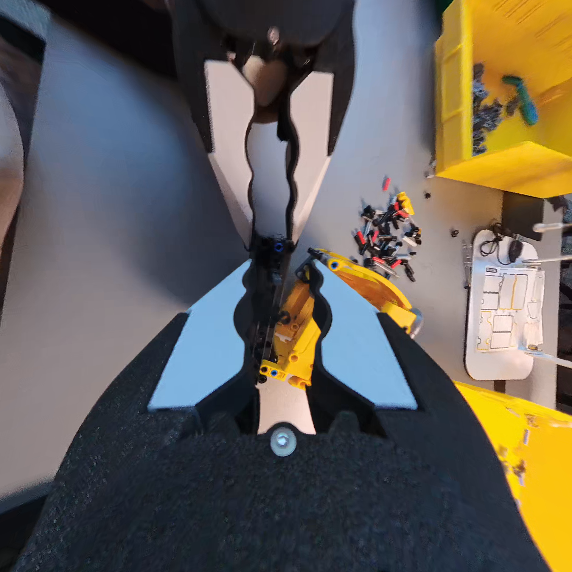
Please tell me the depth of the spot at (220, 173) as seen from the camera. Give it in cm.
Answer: 14.4 centimetres
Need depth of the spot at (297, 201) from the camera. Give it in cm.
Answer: 15.8 centimetres
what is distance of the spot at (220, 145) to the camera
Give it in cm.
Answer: 13.6 centimetres
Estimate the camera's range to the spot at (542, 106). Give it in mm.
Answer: 424 millimetres
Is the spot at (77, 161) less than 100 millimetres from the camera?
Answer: no
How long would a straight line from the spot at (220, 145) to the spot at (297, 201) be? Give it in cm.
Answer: 5.5 centimetres
